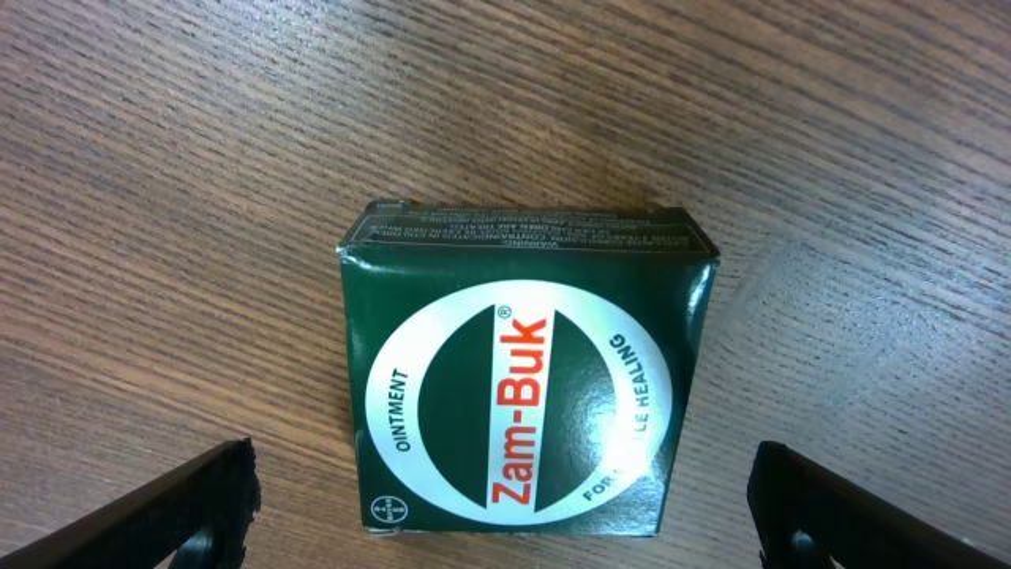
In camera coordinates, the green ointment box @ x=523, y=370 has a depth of 92 mm.
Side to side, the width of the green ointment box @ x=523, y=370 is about 61 mm.
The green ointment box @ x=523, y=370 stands 28 mm high.
